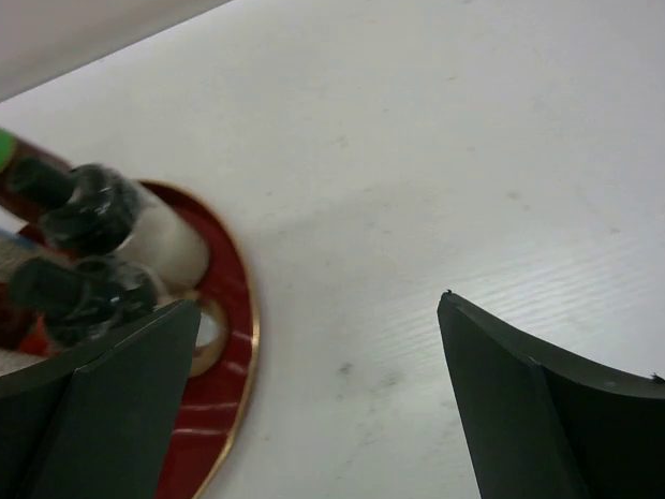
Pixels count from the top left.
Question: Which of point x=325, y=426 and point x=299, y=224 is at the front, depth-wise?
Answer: point x=325, y=426

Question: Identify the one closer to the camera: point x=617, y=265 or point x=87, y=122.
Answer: point x=617, y=265

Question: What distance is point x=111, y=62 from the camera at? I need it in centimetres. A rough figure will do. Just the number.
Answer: 49

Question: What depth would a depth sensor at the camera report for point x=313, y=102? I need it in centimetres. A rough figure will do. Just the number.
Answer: 39

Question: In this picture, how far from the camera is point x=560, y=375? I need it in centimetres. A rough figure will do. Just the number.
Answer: 8

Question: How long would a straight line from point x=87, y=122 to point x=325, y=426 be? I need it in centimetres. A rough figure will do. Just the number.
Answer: 41

